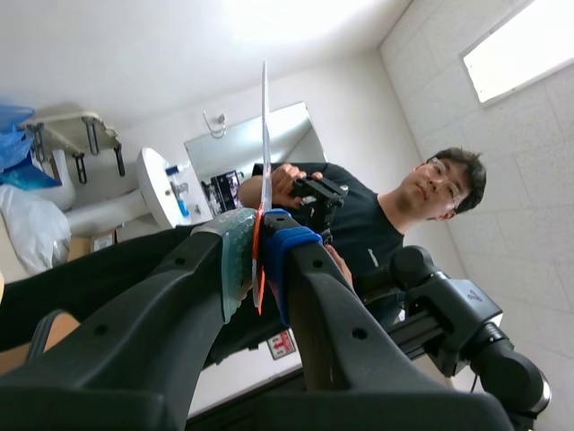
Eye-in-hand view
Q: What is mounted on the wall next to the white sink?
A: A mirror
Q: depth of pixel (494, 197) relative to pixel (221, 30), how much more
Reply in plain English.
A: By about 0.36 metres.
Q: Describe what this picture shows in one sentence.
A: A tilted view from a gripper holding a thin object with an orange part, with a man in a black t-shirt, a black robot arm, a white sink and a mirror in a white-walled room behind it.
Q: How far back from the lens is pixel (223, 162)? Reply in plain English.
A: 2.88 metres from the camera.
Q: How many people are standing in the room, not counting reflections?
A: One
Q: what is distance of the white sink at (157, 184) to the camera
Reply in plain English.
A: It's about 2.06 metres away.
